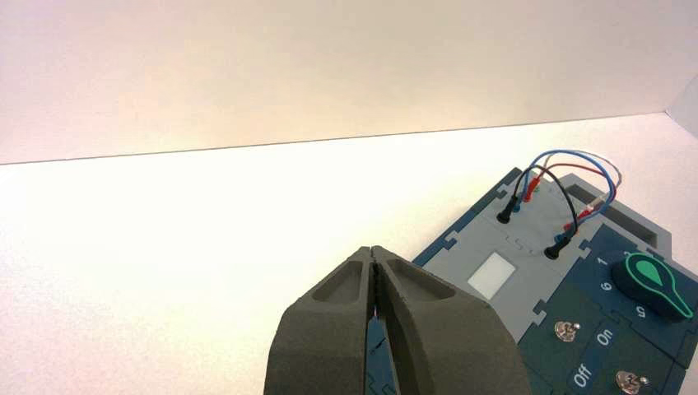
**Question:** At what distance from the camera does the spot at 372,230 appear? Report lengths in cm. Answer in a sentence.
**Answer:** The range from the camera to the spot at 372,230 is 40.0 cm.

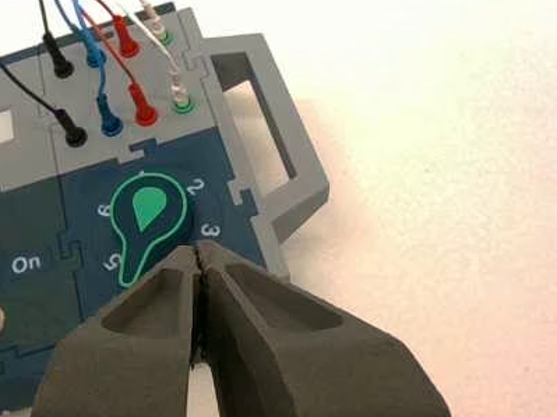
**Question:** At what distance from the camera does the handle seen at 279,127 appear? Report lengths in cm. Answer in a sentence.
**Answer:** The range from the camera to the handle seen at 279,127 is 34.1 cm.

